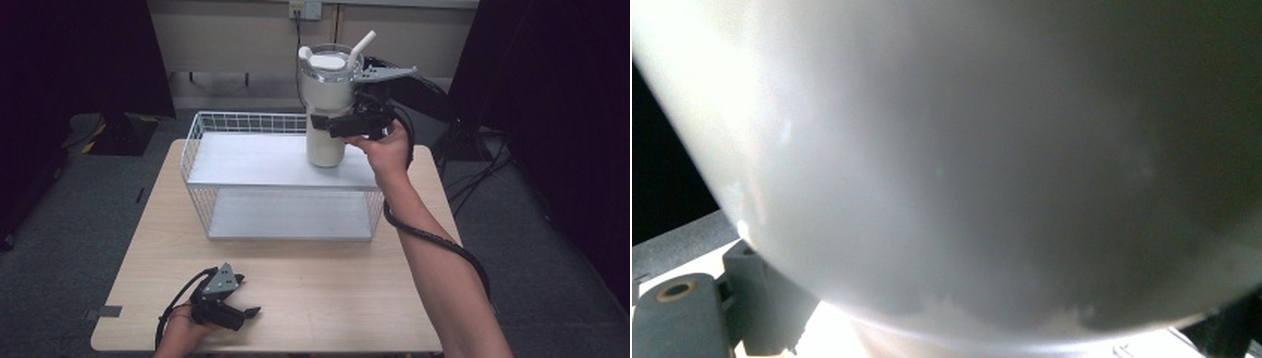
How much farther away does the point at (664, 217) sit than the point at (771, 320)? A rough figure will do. Roughly 1.08 m.
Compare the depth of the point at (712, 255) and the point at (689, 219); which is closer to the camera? Looks like the point at (712, 255).
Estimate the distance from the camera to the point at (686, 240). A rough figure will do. Somewhere near 1.29 m.
